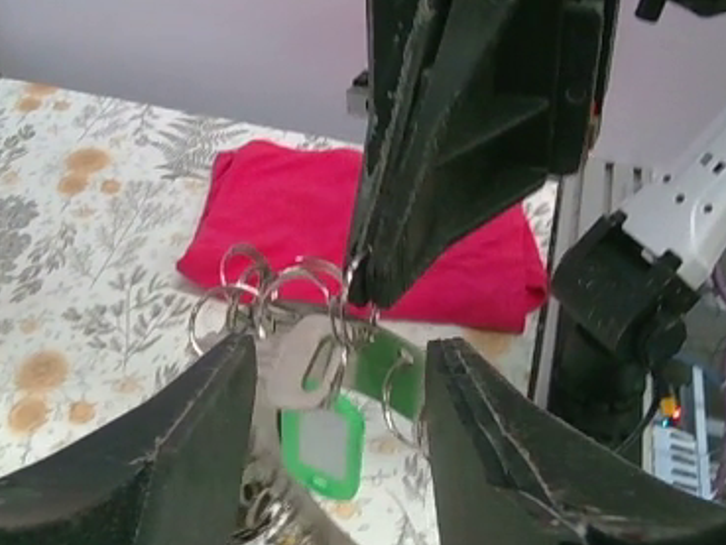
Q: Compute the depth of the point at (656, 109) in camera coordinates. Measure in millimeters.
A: 792
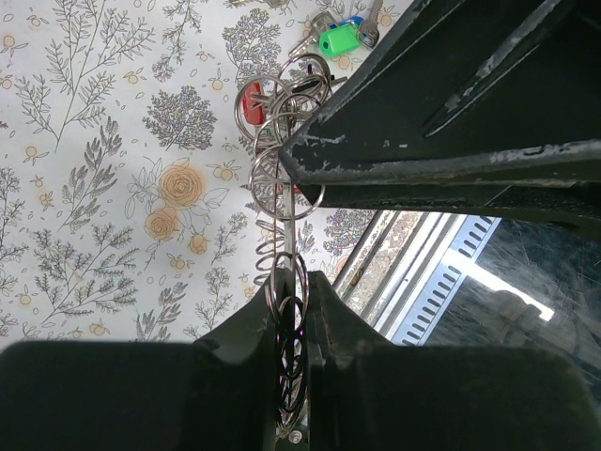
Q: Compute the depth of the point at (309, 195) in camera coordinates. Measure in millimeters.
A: 107
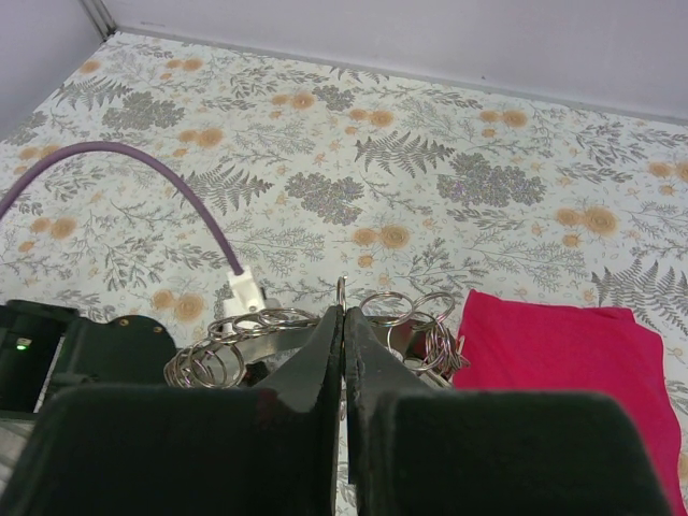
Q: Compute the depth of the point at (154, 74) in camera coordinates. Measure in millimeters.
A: 808
